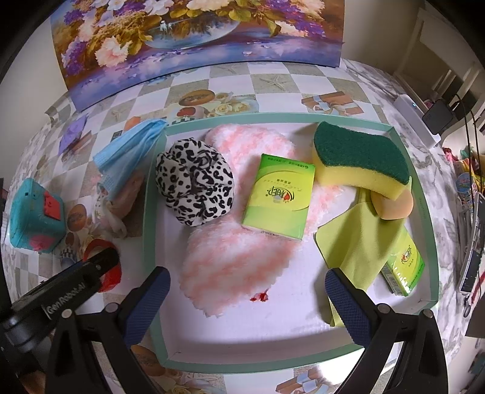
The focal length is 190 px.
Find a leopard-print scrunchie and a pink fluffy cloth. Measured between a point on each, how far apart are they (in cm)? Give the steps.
Leopard-print scrunchie: at (195, 185), depth ≈ 13.4 cm
Pink fluffy cloth: at (233, 254), depth ≈ 13.0 cm
Difference in the image plane ≈ 5.8 cm
Depth difference = 13.4 - 13.0 = 0.4 cm
Straight-line distance = √(difference in the image plane² + depth difference²) = √(5.8² + 0.4²) = 5.8 cm
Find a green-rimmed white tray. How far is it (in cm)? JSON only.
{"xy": [151, 212], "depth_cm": 15.1}
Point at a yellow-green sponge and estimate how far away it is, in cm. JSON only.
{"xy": [360, 160], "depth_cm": 13.3}
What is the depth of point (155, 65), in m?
0.233
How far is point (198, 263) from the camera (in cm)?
12.5
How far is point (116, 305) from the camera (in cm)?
6.3
